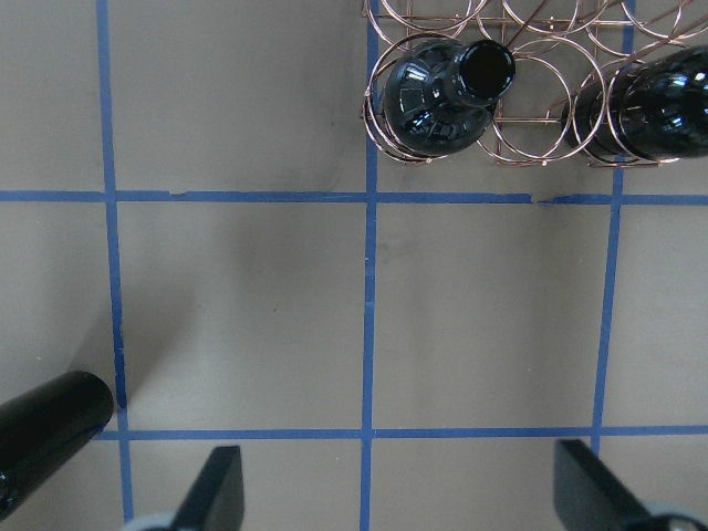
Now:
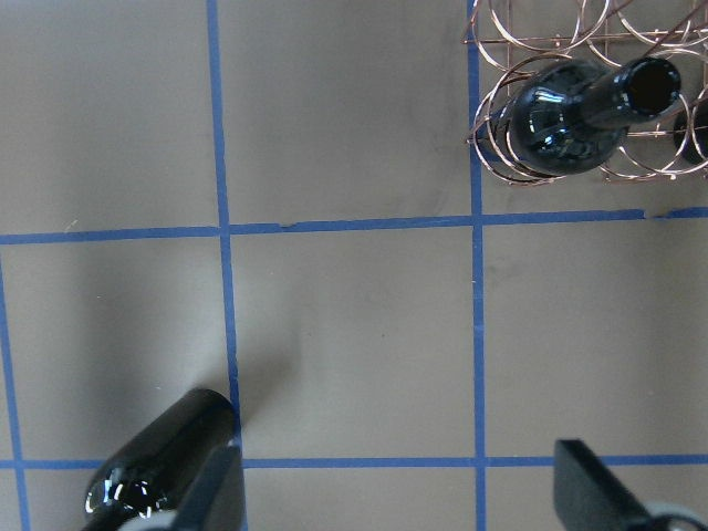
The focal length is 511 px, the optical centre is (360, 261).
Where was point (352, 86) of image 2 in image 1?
[248, 52]
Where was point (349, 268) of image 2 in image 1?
[241, 240]
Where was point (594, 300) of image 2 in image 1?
[481, 280]
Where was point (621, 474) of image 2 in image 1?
[498, 444]
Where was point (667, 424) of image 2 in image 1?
[543, 399]
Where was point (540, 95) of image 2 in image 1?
[410, 72]
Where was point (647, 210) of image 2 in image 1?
[534, 195]
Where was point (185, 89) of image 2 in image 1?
[68, 42]
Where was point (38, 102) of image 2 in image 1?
out of view
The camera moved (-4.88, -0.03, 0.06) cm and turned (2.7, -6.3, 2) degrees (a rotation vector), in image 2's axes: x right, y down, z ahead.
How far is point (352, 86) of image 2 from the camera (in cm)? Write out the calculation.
Match in image 1: (248, 52)
Lens distortion: small
Corrected for the turn = (248, 52) rotated by (-2.7, 6.3, -2) degrees = (301, 86)
Shift in x = 301 − 352 = -51 px
Pixels from centre = 301 − 360 = -59 px
Depth = (focal length × move right − pixels from centre × move ahead) / shift = (511 × (-4.88) − (-59) × 0.06) / (-51) = (-2493.68 − (-3.54)) / (-51) = -2490.14 / (-51) = 48.8 cm
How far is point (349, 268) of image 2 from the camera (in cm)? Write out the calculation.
Match in image 1: (241, 240)
Lens distortion: small
Corrected for the turn = (241, 240) rotated by (-2.7, 6.3, -2) degrees = (299, 267)
Shift in x = 299 − 349 = -50 px
Pixels from centre = 299 − 360 = -61 px
Depth = (focal length × move right − pixels from centre × move ahead) / shift = (511 × (-4.88) − (-61) × 0.06) / (-50) = (-2493.68 − (-3.66)) / (-50) = -2490.02 / (-50) = 49.8 cm
